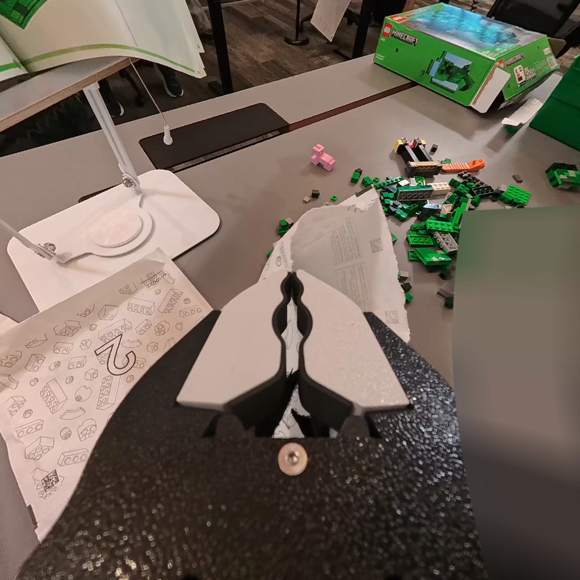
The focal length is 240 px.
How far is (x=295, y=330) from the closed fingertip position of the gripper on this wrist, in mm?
36

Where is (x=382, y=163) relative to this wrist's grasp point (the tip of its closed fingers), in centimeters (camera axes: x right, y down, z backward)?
(15.8, -20.6, -27.0)

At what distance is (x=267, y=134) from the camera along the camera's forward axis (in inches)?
17.63

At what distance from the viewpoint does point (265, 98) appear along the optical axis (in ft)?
1.65

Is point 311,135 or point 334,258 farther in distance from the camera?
point 311,135

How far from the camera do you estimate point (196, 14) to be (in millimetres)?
2631

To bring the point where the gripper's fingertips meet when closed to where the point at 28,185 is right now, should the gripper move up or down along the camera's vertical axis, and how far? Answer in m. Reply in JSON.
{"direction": "up", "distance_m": 0.145}

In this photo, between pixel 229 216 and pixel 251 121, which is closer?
pixel 229 216

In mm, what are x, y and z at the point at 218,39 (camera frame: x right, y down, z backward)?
(-446, -1573, -1526)

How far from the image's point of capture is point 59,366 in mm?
237

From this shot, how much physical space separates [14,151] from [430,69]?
6.883 ft

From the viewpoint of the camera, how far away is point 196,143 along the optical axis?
16.63 inches

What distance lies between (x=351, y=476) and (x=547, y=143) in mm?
702

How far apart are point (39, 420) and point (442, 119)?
75.0 cm

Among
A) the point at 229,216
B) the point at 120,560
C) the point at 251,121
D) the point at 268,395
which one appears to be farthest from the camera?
the point at 251,121

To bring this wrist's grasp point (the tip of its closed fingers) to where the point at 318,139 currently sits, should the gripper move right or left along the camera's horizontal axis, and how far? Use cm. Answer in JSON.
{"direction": "right", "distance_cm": 5.2}

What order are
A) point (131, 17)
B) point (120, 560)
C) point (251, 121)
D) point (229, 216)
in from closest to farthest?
1. point (120, 560)
2. point (131, 17)
3. point (229, 216)
4. point (251, 121)

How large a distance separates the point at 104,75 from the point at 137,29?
56mm

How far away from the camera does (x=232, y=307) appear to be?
0.10 metres

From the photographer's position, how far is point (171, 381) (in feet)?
0.23

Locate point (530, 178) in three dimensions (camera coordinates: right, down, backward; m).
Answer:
(0.404, -0.188, -0.409)

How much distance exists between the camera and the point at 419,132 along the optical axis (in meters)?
0.46

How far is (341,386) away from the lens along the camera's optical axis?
0.07m

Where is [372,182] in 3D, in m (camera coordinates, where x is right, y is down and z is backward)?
(0.129, -0.167, -0.380)

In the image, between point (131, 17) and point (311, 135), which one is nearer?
point (131, 17)

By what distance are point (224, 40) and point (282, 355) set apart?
2194mm

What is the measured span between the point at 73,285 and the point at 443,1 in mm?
3786
